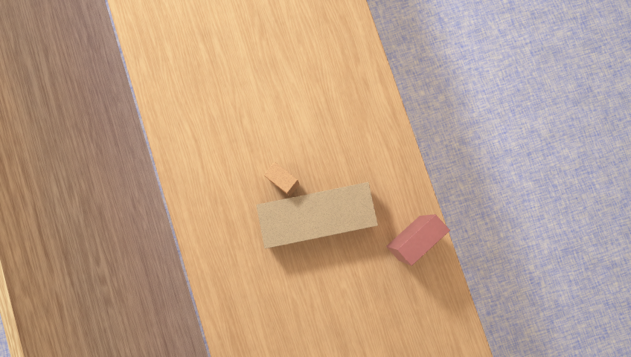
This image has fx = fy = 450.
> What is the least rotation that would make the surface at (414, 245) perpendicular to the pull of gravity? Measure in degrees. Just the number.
0
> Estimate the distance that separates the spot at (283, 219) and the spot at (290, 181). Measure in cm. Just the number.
8
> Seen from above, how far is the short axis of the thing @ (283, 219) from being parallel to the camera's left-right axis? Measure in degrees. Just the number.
80
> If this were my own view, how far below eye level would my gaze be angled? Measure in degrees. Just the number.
84
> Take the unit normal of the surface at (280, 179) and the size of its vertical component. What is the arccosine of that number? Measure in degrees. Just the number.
0
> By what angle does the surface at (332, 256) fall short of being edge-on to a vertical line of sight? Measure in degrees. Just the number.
90
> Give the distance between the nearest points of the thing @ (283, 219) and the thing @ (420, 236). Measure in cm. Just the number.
5
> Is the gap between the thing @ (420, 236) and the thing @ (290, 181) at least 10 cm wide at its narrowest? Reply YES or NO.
YES.
